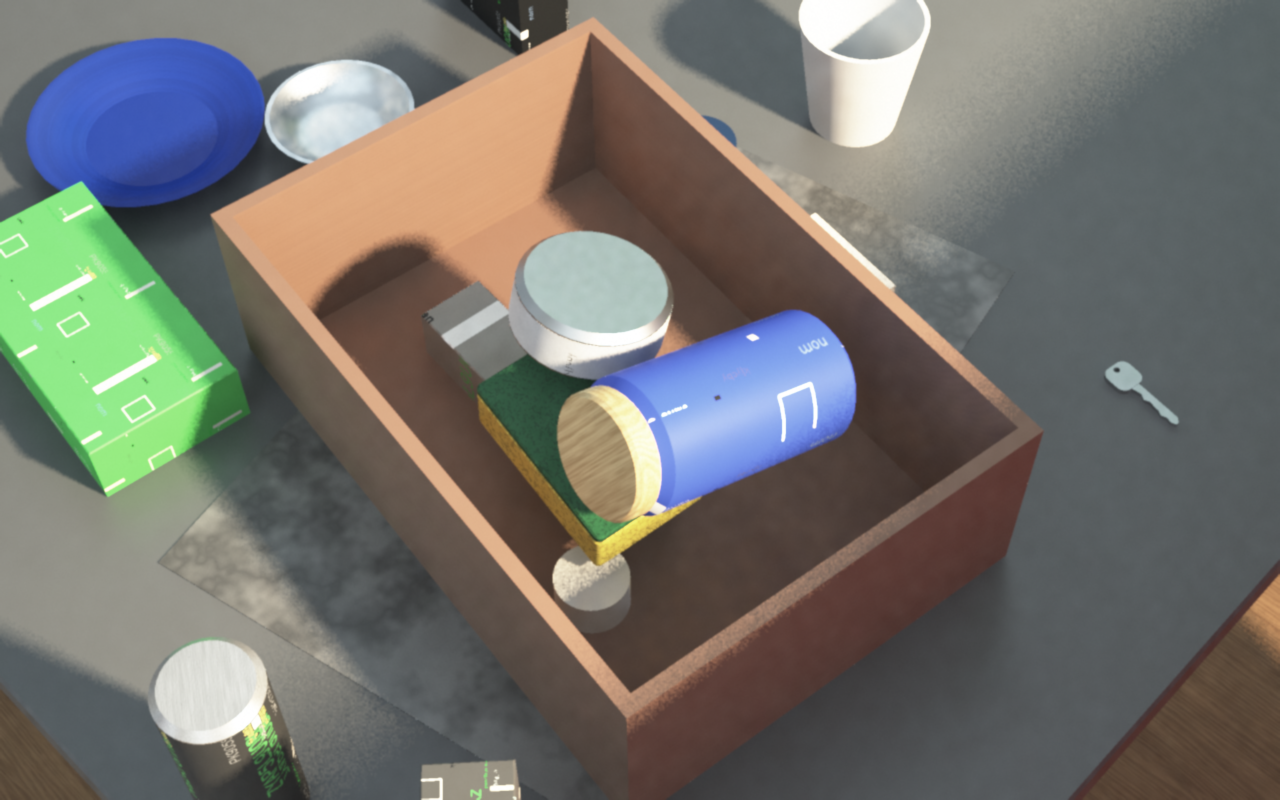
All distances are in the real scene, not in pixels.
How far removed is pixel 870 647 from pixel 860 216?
31.1cm

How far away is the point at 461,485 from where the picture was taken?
102.5 cm

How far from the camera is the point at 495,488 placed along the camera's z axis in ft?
3.36

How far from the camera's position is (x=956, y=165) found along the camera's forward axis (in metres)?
1.17

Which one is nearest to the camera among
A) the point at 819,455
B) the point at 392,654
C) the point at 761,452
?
the point at 761,452

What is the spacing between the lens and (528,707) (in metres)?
0.95

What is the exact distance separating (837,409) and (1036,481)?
0.17 m

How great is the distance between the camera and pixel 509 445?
966 millimetres

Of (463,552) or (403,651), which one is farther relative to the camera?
(403,651)

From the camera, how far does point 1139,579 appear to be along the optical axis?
99.0 centimetres

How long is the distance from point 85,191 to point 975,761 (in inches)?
24.61

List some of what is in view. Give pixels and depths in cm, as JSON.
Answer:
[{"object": "key", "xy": [1132, 384], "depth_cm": 106.4}, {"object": "jar", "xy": [705, 416], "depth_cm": 87.1}]

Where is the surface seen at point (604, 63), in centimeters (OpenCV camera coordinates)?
(-2.1, -20.1, 108.0)

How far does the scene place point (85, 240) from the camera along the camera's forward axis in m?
1.08

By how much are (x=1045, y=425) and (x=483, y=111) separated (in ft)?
1.23

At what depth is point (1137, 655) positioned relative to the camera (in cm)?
96.3

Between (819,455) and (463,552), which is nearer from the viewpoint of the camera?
(463,552)

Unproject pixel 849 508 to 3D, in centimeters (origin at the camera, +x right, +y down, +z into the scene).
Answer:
(11.7, 6.1, 101.4)
